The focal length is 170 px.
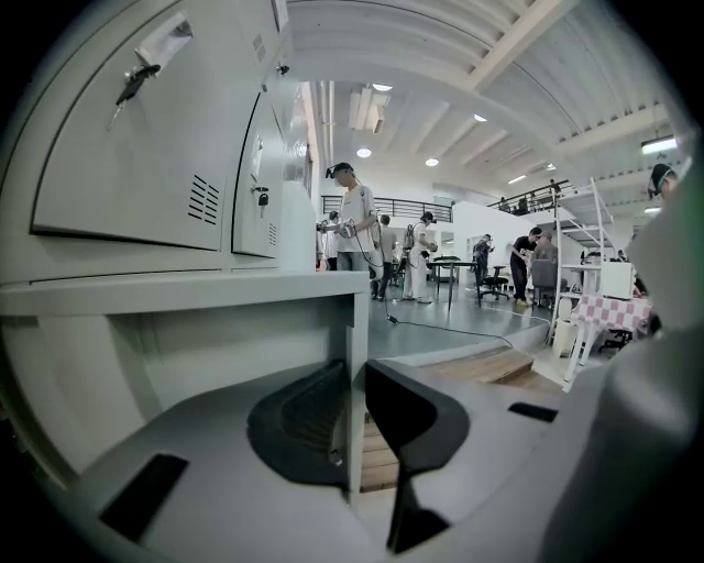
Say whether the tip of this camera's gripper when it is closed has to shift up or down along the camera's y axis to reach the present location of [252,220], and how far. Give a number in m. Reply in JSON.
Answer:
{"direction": "up", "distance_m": 0.186}

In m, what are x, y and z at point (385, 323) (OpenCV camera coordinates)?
(0.376, 0.496, 1.829)

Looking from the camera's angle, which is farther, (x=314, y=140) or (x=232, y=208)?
(x=314, y=140)

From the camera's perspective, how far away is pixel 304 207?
0.700m

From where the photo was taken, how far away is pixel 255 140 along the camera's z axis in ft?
0.903

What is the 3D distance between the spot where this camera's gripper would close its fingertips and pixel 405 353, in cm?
126.8

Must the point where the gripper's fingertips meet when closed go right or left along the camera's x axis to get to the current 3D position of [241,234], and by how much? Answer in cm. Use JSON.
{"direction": "left", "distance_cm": 22.4}

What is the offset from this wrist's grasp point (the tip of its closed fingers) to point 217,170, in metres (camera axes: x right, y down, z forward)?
(-0.224, -0.229, 0.082)

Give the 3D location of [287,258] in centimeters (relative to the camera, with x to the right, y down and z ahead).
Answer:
(-24.3, -8.0, 59.6)

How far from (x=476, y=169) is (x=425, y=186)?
6.916 ft

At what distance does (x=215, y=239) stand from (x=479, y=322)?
2.417m

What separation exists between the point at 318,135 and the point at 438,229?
4.805 meters

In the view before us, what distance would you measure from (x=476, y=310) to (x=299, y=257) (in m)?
2.725

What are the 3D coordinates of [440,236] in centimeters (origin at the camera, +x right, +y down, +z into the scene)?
(301.7, -149.1, 519.9)

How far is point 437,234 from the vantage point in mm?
5238

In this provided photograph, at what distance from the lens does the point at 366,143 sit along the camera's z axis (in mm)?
4554

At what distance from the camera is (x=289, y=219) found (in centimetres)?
58.7

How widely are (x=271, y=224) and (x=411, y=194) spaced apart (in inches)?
247.36

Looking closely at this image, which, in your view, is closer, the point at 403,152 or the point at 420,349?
the point at 420,349

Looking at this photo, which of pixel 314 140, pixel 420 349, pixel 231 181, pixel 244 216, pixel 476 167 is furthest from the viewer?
pixel 476 167

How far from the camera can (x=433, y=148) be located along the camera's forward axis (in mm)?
4353

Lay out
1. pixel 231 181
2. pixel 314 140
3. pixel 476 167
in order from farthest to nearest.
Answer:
1. pixel 476 167
2. pixel 314 140
3. pixel 231 181

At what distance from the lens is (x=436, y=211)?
17.501 feet

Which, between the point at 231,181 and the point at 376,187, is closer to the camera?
the point at 231,181

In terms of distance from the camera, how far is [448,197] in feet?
17.059

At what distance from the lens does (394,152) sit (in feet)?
15.997

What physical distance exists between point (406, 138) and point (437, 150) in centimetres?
110.3
